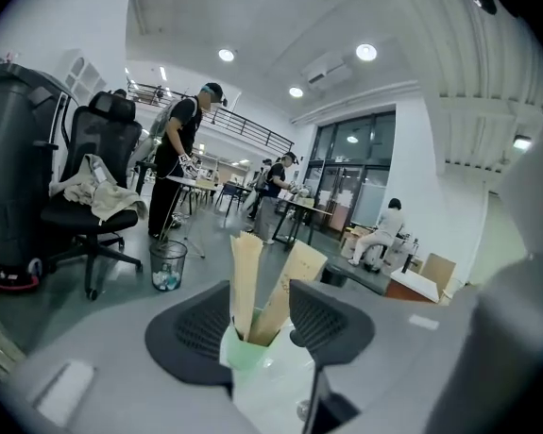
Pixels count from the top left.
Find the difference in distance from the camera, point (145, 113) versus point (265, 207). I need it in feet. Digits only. 3.0
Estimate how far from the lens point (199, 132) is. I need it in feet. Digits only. 15.0
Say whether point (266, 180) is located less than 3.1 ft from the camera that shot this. no
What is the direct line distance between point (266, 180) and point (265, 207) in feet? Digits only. 1.3
